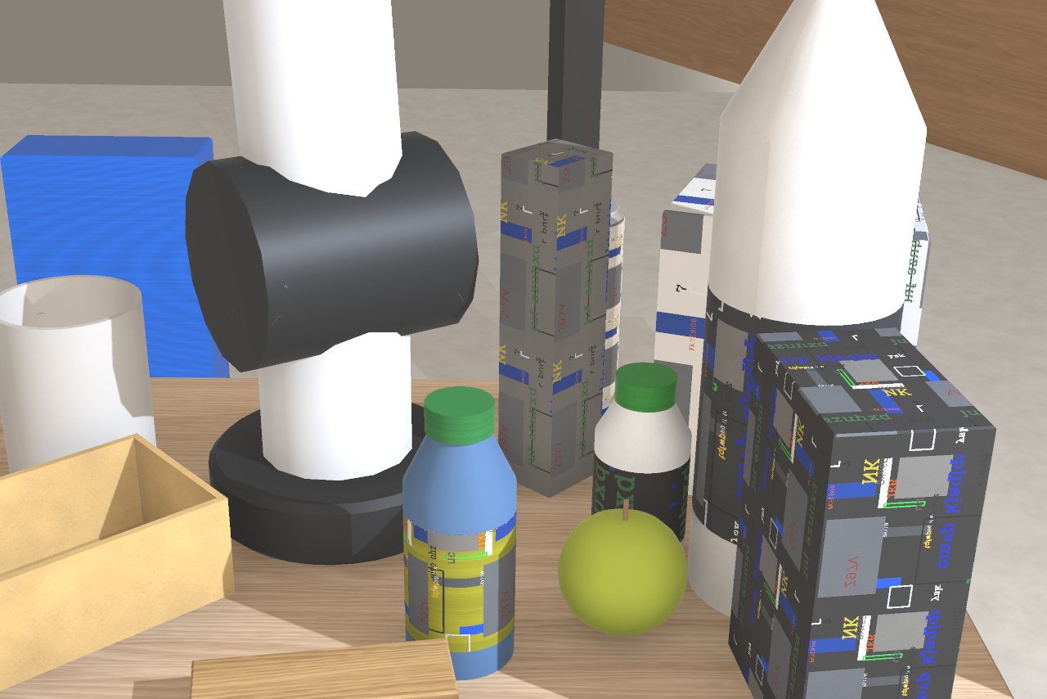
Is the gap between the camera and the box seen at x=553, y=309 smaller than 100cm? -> yep
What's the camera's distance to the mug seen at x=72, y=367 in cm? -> 69.7cm
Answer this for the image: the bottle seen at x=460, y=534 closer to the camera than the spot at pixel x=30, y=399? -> yep
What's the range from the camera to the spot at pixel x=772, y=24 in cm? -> 510.9cm
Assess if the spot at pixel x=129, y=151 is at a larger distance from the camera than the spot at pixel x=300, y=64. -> yep
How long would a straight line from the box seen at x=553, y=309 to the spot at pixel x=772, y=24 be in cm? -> 462.5cm
